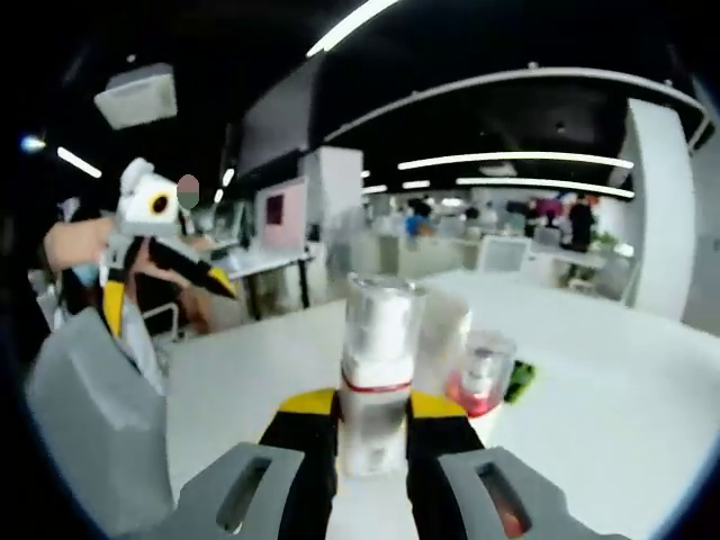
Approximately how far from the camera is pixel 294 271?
2.058m

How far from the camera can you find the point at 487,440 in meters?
0.216

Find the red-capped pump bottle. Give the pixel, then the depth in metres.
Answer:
(478, 376), 0.137 metres

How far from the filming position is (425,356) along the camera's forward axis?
192mm

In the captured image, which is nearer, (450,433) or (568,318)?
(450,433)

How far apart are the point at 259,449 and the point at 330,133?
15.848 ft

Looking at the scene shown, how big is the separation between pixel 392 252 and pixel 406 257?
0.617 m

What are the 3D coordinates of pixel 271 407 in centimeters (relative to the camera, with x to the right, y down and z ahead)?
(-14.5, 17.6, 28.0)

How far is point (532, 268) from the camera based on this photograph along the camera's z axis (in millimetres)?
1872

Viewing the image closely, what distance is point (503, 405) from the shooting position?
26.9cm

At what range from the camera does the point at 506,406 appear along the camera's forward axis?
0.266m

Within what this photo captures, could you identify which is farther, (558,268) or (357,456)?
(558,268)

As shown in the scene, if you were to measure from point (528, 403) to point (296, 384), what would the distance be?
355 mm

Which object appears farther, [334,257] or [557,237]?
[334,257]

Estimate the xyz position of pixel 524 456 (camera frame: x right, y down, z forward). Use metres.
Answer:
(0.172, 0.199, 0.177)

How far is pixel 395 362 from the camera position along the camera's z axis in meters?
0.085

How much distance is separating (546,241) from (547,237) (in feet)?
0.197

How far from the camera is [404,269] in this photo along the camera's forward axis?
10.267ft
